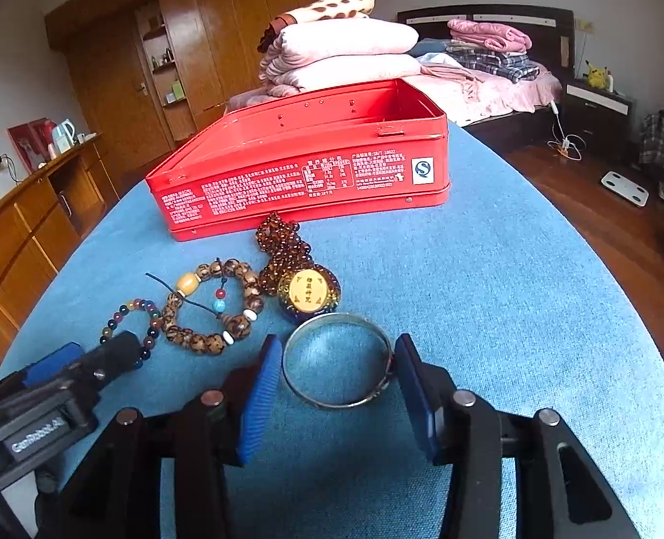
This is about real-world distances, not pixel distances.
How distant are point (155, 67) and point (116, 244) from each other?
3.575 m

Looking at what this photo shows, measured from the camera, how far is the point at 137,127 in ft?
9.428

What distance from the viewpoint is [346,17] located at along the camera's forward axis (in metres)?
0.926

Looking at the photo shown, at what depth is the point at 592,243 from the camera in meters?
0.801

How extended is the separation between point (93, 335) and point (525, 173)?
5.492ft

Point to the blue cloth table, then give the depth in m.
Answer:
(507,300), 0.137 m

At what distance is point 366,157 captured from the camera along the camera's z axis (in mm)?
192

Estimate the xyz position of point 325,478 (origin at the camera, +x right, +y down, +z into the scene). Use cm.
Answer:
(-0.3, 8.0, 9.4)

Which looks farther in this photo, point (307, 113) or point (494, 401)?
point (307, 113)

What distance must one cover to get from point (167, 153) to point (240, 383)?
13.422 feet

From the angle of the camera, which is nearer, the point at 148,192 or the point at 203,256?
the point at 203,256

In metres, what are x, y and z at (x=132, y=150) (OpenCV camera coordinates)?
(-2.588, -1.530, 2.988)

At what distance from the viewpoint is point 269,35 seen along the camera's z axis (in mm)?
943

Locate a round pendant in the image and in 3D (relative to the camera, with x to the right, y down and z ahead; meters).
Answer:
(306,286), at (-0.014, 0.009, 0.161)

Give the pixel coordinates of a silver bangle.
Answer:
[338, 358]

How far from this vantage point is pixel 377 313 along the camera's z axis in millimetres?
150

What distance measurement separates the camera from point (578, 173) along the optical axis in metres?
1.166

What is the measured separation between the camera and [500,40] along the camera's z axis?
1040 mm

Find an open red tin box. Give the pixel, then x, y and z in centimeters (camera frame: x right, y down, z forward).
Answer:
[309, 170], at (-1.6, -6.9, 20.1)

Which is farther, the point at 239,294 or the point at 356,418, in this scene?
the point at 239,294

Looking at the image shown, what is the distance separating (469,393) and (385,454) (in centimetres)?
4.8
